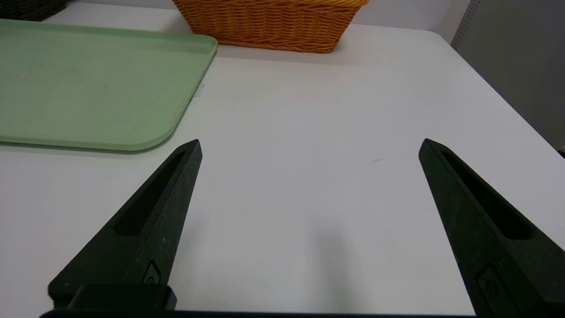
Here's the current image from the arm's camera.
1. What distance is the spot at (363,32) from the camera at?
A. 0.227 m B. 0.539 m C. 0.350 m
B
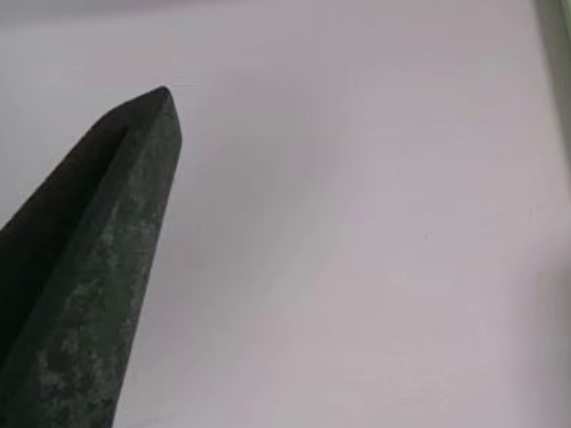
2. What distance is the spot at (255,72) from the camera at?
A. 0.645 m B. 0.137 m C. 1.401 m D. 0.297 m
D
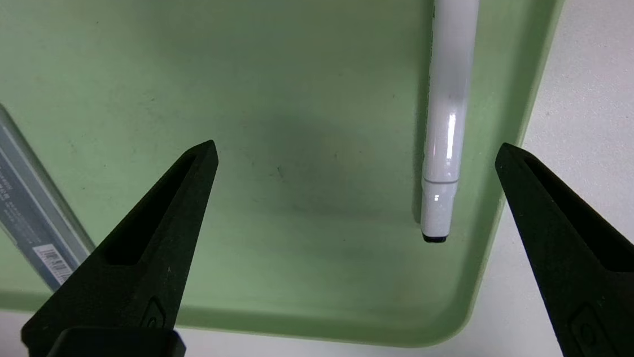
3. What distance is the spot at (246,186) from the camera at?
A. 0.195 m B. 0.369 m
A
